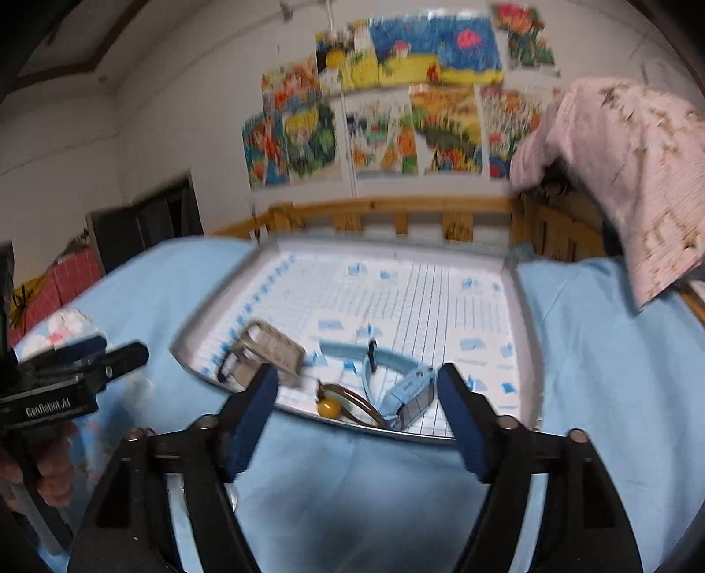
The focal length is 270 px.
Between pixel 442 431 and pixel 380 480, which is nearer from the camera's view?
pixel 380 480

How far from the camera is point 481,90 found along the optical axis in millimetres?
699

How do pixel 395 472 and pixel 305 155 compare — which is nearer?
pixel 395 472

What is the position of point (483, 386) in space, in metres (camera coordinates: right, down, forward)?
(0.109, 0.075, 0.204)

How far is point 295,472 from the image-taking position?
0.162 meters

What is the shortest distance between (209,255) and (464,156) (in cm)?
91.7

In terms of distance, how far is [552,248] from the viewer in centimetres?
68.9

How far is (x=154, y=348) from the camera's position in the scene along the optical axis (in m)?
0.261

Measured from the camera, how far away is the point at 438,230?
3.267ft

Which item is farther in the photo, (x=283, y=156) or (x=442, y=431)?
(x=283, y=156)

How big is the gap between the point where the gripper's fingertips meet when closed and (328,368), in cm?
11.5

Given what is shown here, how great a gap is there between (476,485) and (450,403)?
9.5cm

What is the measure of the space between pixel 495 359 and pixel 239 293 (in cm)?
31.1

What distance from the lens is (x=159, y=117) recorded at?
3.780 ft

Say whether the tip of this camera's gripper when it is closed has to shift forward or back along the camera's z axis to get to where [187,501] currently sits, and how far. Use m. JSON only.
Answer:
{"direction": "back", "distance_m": 0.089}

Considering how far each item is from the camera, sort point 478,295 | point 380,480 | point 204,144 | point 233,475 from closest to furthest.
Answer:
1. point 233,475
2. point 380,480
3. point 478,295
4. point 204,144

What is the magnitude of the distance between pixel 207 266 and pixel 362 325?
0.256 metres

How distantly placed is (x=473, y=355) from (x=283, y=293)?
22.8 cm

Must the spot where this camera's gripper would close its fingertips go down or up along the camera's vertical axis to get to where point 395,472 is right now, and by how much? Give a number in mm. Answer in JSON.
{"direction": "down", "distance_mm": 77}

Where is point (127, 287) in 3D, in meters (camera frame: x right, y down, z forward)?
(-0.399, -0.019, 0.352)

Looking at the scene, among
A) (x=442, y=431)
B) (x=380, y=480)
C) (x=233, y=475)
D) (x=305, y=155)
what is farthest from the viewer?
(x=305, y=155)

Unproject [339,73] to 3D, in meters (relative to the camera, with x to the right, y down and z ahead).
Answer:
(-0.063, -0.911, 0.823)

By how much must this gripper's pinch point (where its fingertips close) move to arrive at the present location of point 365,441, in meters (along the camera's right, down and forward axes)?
(0.007, 0.068, 0.050)

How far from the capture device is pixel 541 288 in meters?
0.266

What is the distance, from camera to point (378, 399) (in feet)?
0.677

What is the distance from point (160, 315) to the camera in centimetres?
29.4

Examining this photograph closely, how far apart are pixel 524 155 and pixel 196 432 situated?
0.961 m
